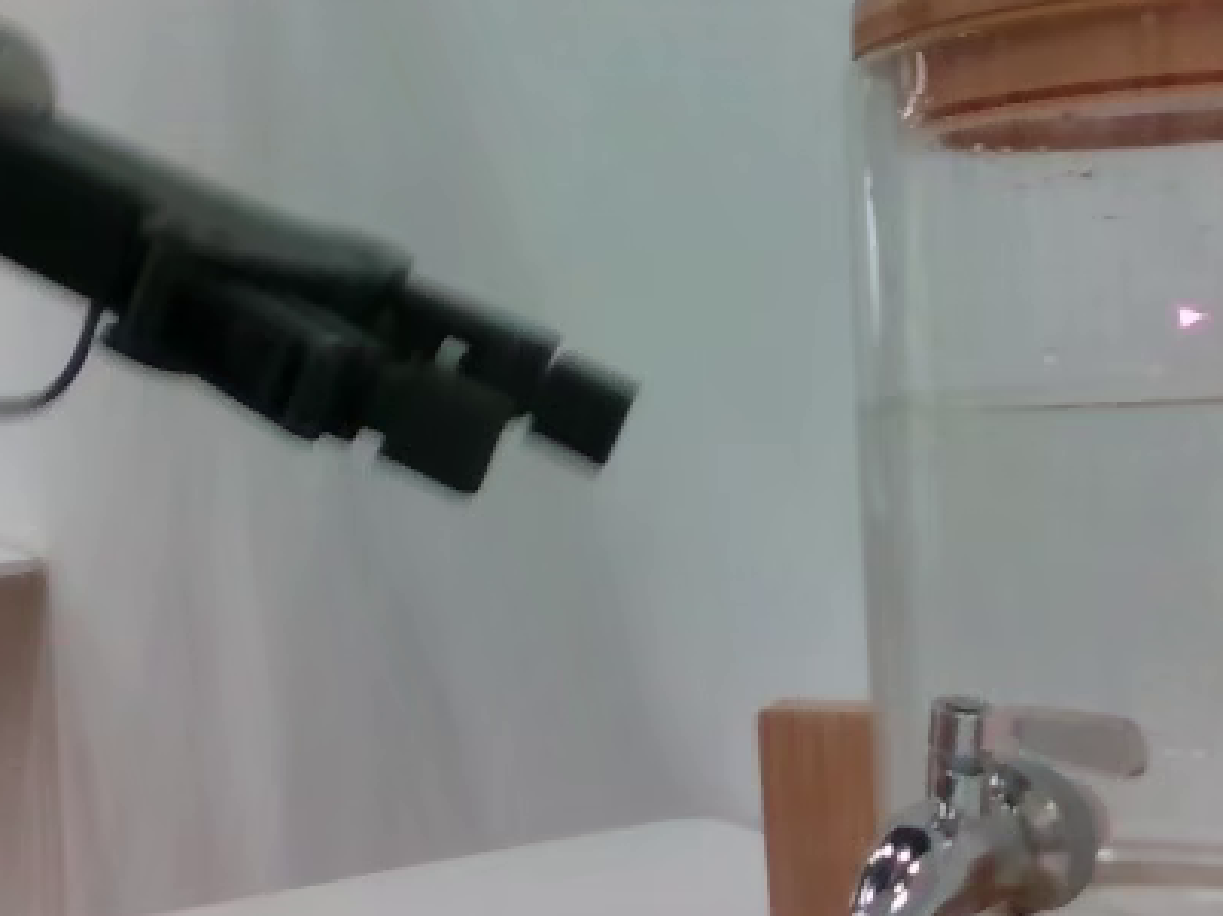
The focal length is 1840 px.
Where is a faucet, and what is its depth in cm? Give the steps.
Pixel: (1005, 832)
Endpoints: (904, 811), (1083, 888)
Apparent size = √((1083 - 904)² + (888 - 811)²) = 195 px
True size ≈ 4.4 cm
Depth = focal length · true size / apparent size = 1840 · 4.4 / 195 = 41.5 cm
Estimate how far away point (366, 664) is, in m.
1.309
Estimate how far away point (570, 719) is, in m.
1.062
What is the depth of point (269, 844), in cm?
148.9
